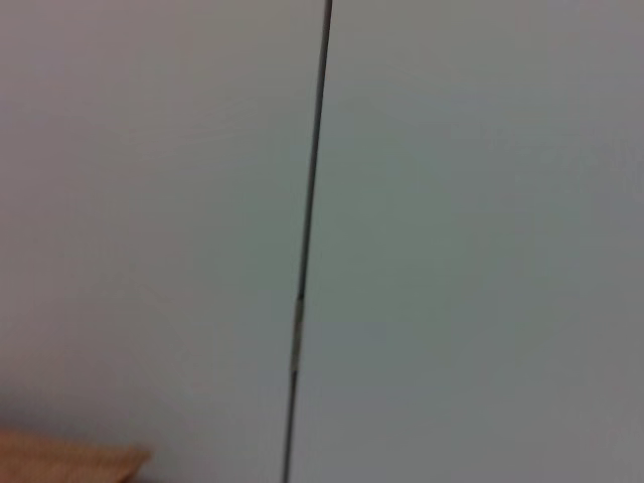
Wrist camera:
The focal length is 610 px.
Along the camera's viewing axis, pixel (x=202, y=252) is 37.3 cm out.
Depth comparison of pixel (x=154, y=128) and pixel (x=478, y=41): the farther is pixel (x=154, y=128).
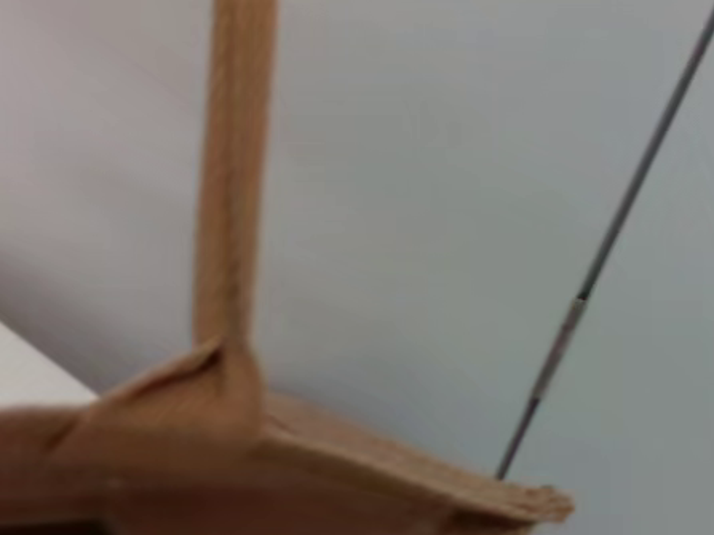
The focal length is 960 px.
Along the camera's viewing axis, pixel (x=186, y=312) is 49.2 cm out.
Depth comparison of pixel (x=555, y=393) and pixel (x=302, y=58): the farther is pixel (x=302, y=58).
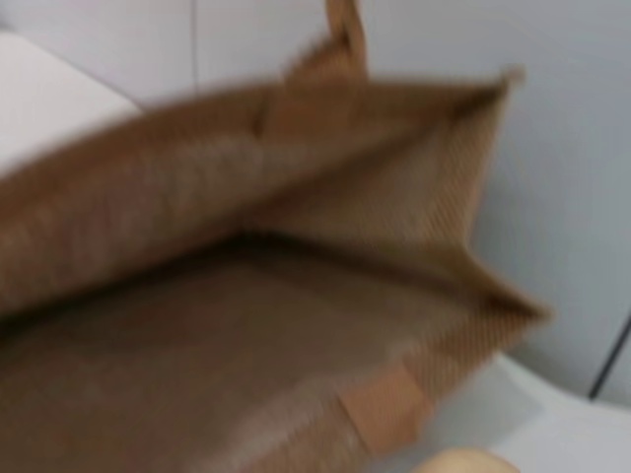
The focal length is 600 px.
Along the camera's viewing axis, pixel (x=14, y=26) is 78.6 cm out.
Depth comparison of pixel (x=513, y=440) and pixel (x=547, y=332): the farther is pixel (x=547, y=332).
